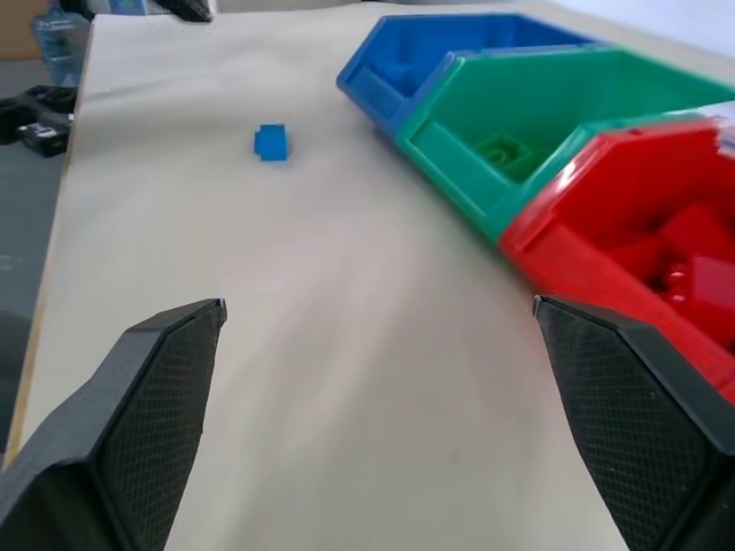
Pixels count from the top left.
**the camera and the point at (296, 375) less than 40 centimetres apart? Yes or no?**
yes

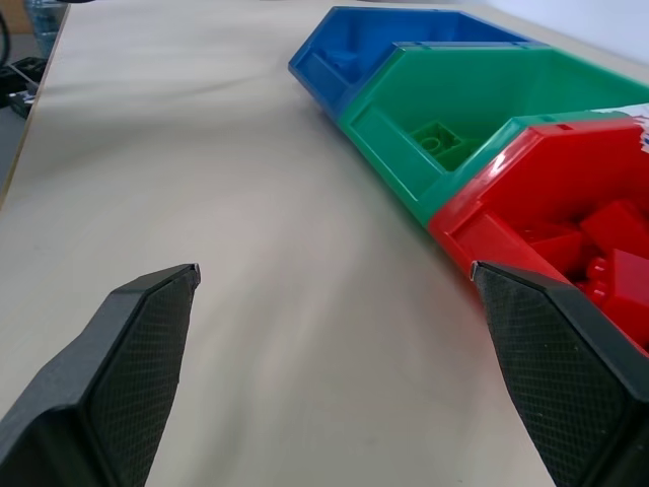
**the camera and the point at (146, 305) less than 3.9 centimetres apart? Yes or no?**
no

